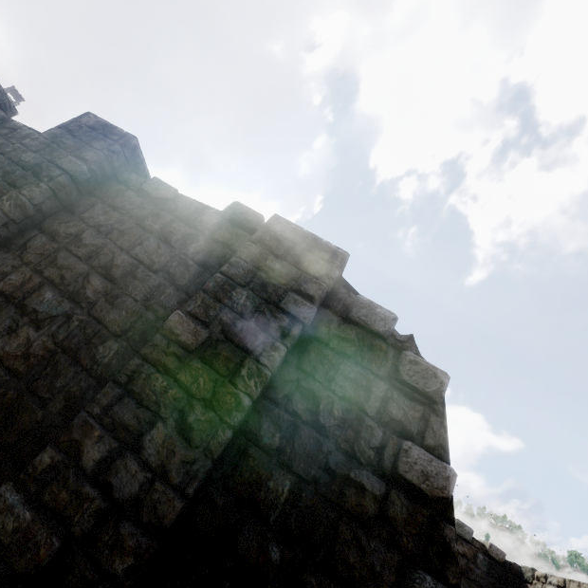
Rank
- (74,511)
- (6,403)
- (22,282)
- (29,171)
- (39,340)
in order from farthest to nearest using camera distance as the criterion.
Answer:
(29,171) → (22,282) → (39,340) → (6,403) → (74,511)

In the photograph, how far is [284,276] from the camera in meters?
3.92

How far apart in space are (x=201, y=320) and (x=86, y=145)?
13.0 ft

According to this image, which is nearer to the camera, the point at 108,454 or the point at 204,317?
the point at 108,454

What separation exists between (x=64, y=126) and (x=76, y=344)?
4149 mm

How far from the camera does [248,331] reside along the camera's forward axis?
11.3 feet

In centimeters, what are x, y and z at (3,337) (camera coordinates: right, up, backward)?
(-344, -51, -356)

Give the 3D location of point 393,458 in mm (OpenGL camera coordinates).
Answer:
(1059, -1760, -3257)

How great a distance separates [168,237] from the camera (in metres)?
4.61

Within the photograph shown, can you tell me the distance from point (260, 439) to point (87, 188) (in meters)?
4.79

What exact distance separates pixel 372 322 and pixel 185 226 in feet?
10.5

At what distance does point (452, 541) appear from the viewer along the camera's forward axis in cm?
292

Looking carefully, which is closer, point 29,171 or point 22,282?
point 22,282

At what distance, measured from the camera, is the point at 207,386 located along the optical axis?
3.08 meters

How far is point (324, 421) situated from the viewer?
3.39m

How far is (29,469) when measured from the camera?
8.44 feet

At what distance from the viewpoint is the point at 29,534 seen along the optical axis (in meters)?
2.33

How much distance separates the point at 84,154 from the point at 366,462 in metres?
6.04

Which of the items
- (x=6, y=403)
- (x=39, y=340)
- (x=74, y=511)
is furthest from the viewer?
(x=39, y=340)

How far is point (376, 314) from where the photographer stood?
416 centimetres

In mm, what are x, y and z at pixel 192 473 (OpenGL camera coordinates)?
(-889, -1585, -2670)

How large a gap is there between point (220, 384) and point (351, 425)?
59.9 inches

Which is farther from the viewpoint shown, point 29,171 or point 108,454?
point 29,171
